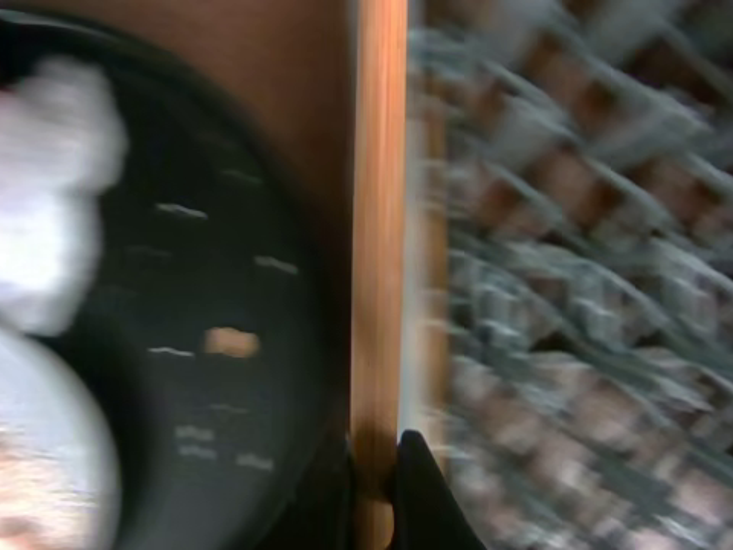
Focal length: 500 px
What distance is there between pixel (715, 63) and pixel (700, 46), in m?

Roughly 0.012m.

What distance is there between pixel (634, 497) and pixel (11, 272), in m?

Roughly 0.361m.

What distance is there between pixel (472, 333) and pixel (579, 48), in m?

Roughly 0.163m.

